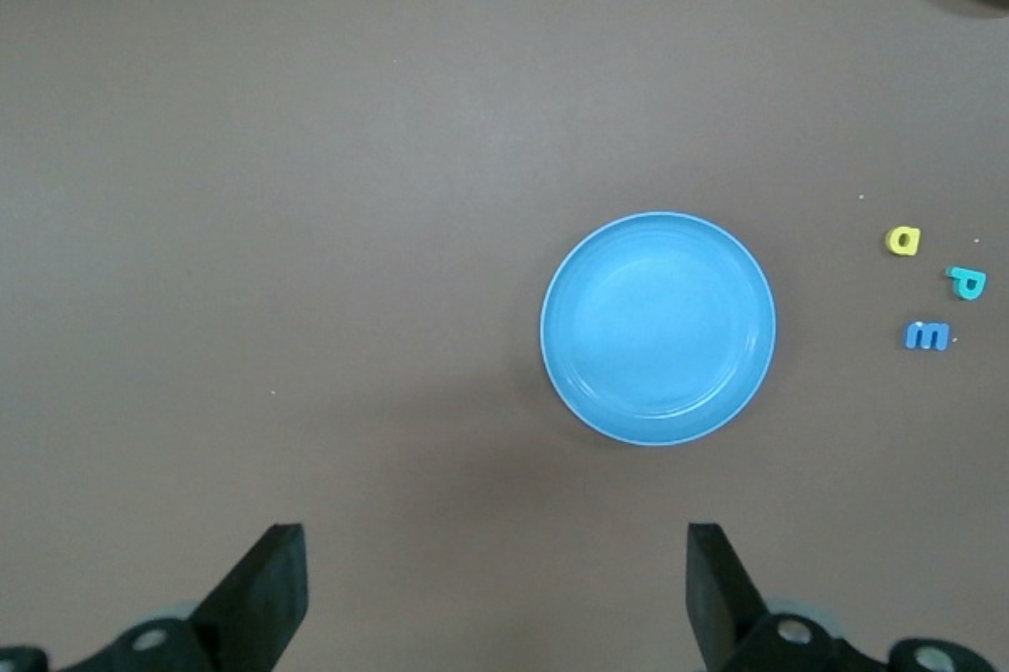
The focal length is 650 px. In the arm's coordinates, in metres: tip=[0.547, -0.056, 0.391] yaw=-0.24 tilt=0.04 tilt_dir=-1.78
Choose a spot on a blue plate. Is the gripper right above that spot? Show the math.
Blue plate: pixel (657, 327)
Spot straight below the gripper: (526, 308)
Offset right in the image ~ 0.112 m
Offset up in the image ~ -0.018 m
Image right, in the arm's axes = (cos(yaw), sin(yaw)) = (cos(-0.24), sin(-0.24)) = (0.971, -0.238)
Image up, in the arm's axes = (-sin(yaw), cos(yaw)) = (0.238, 0.971)
Move = offset right * image right + offset up * image up = 0.112 * (0.971, -0.238) + (-0.018) * (0.238, 0.971) = (0.104, -0.044) m
Goal = tip + move = (0.547, -0.056) + (0.104, -0.044) = (0.651, -0.100) m
Length of the move = sqrt(0.104**2 + (-0.044)**2) = 0.113 m
Lined up (within 0.02 m)? 0.113 >= 0.02, so no
